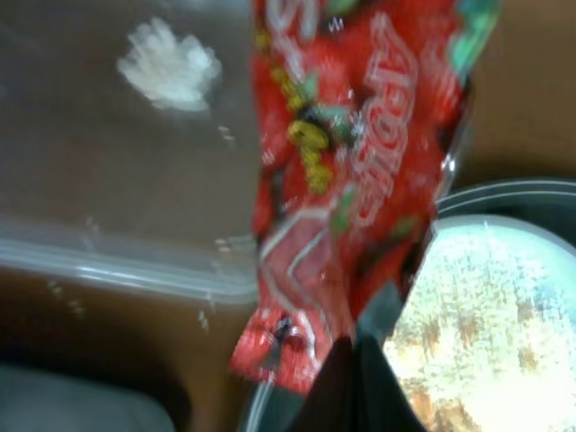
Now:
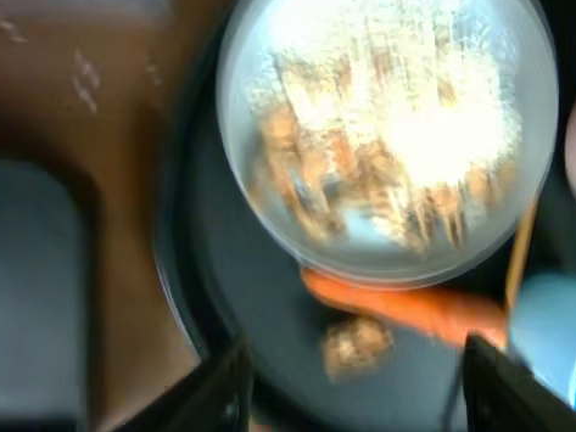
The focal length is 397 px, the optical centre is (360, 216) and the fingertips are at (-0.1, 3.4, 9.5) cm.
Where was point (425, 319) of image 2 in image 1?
out of view
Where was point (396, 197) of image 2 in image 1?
out of view
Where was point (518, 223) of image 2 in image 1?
out of view
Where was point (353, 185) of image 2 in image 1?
out of view
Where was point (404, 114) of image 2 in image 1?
[485, 377]
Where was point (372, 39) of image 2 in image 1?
[460, 305]
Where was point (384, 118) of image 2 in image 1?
[466, 379]
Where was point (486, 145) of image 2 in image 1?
[565, 409]
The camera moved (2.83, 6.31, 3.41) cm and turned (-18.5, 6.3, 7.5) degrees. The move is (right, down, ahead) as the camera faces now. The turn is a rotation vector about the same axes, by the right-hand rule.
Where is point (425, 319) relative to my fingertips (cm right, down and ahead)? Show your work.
Same point in image 1: out of view, so can't triangulate
Estimated depth ≈ 23.1 cm
Right of the camera = (x - centre x) * depth / focal length = (425 - 360) * 23.1 / 397 = 3.8 cm
Down from the camera = (y - centre y) * depth / focal length = (319 - 216) * 23.1 / 397 = 6.0 cm
From the fingertips = (right, down, depth) - fingertips = (3.8, 6.0, 23.1) - (-0.1, 3.4, 9.5) = (3.9, 2.6, 13.6) cm
Would the fingertips close on that exact spot? no
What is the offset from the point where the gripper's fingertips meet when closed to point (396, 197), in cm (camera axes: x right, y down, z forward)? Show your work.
Same point in image 1: out of view, so can't triangulate
Estimated depth ≈ 23.2 cm
Right of the camera = (x - centre x) * depth / focal length = (396 - 360) * 23.2 / 397 = 2.1 cm
Down from the camera = (y - centre y) * depth / focal length = (197 - 216) * 23.2 / 397 = -1.1 cm
From the fingertips = (right, down, depth) - fingertips = (2.1, -1.1, 23.2) - (-0.1, 3.4, 9.5) = (2.2, -4.5, 13.7) cm
Would the fingertips close on that exact spot? no
